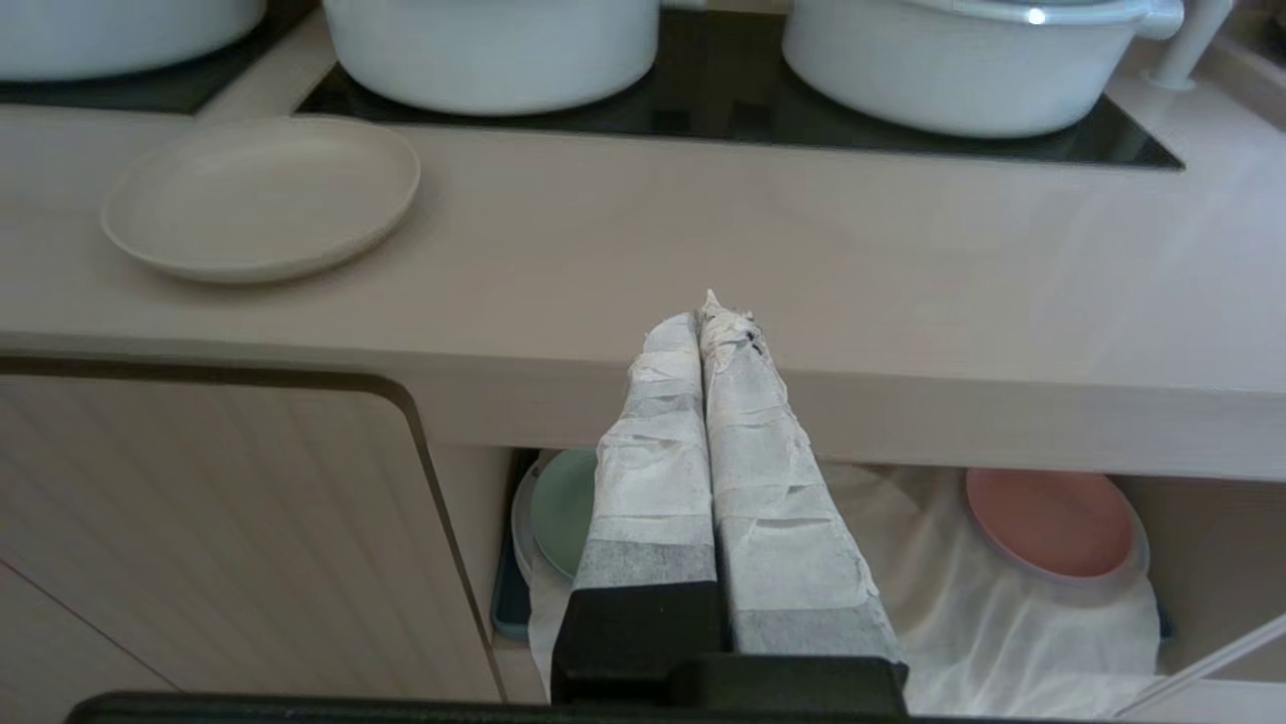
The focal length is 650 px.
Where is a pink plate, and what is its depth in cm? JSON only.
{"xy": [1050, 522], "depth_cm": 78.1}
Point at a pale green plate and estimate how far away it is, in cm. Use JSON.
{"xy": [563, 504], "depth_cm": 77.1}
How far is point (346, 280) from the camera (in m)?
0.41
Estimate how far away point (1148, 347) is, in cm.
40.6
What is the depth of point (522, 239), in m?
0.45
